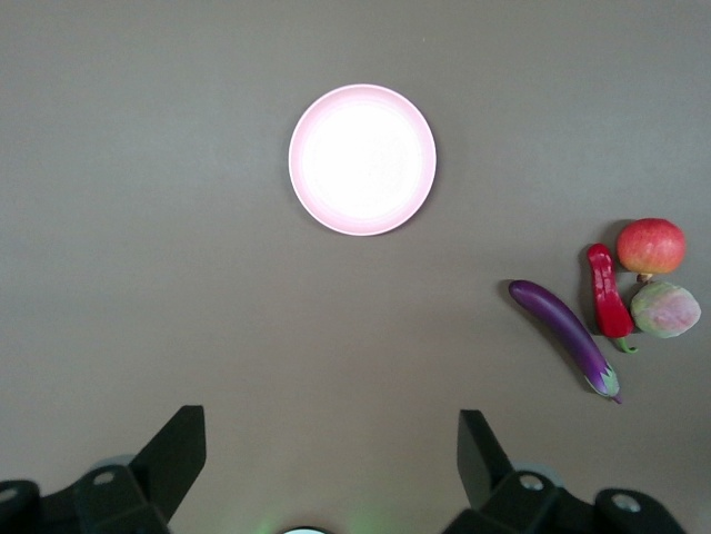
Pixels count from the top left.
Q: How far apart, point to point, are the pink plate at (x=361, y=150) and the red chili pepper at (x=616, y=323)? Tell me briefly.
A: Estimated: 0.426 m.
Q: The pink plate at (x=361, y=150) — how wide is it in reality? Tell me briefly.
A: The pink plate at (x=361, y=150): about 0.197 m.
